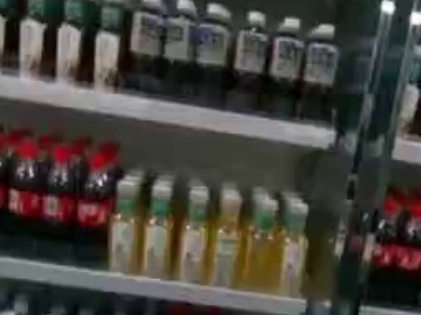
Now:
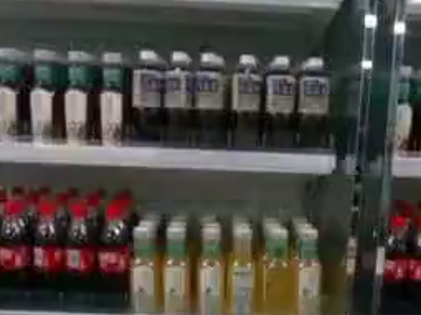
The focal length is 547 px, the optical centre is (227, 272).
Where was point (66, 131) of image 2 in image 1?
[56, 69]
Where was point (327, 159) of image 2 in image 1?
[327, 133]
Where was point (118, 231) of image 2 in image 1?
[101, 183]
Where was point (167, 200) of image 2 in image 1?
[155, 157]
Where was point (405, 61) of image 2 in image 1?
[420, 41]
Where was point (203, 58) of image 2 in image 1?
[210, 9]
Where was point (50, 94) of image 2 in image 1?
[42, 27]
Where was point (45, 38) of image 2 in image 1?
out of view
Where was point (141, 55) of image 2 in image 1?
out of view
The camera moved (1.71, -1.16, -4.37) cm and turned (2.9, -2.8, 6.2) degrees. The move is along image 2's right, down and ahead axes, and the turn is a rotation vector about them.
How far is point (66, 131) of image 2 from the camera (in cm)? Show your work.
Same point in image 1: (56, 69)
Lens distortion: small
Without the rotation = (56, 69) rotated by (-2.9, 2.8, -6.2) degrees = (69, 120)
Shift in y = 120 - 131 = -11 px
Pixels from centre = 120 - 272 = -152 px
Depth = (focal length * move down - pixels from centre * move ahead) / shift = (547 * (-1.16) - (-152) * (-4.37)) / (-11) = (-634.52 - 664.24) / (-11) = -1298.76 / (-11) = 118.1 cm
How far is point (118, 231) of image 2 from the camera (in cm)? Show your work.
Same point in image 1: (101, 183)
Lens distortion: small
Without the rotation = (101, 183) rotated by (-2.9, 2.8, -6.2) degrees = (122, 224)
Shift in y = 224 - 231 = -7 px, too small to triangulate
Depth by eye: about 118.3 cm
